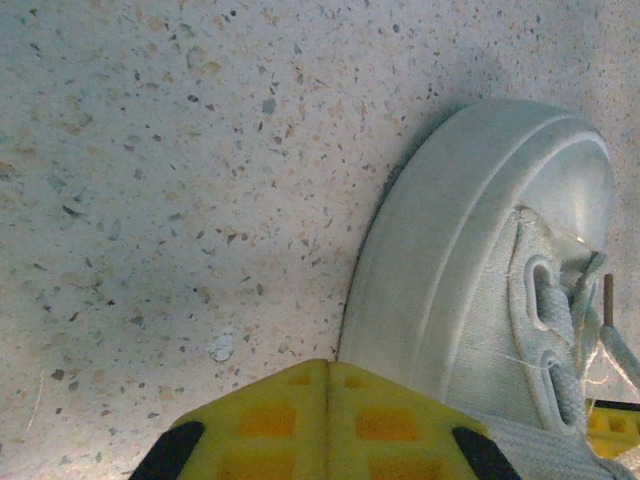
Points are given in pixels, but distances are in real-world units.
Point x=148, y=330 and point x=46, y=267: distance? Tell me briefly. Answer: Close to 28 millimeters.
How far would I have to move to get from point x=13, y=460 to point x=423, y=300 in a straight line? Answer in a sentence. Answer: It's about 106 millimeters.
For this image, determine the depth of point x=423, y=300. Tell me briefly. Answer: About 113 millimeters.
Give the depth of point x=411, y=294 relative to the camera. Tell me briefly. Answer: Close to 117 millimeters.
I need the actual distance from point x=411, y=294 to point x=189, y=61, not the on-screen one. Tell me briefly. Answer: Around 88 millimeters, point to point.
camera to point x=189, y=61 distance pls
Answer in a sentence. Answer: I'd estimate 100 millimeters.
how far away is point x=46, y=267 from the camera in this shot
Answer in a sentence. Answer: I'd say 87 millimeters.
